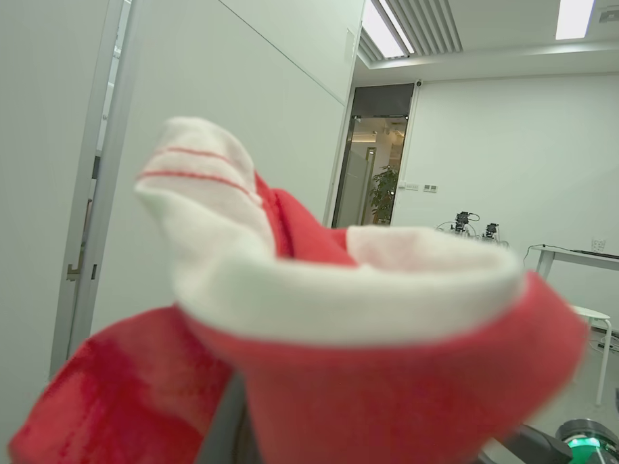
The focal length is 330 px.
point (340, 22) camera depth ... 1.40 metres
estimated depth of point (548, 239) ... 3.49 metres
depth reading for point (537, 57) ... 3.38 metres
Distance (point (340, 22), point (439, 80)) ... 3.31 metres
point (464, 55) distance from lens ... 3.66 metres
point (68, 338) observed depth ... 0.70 metres
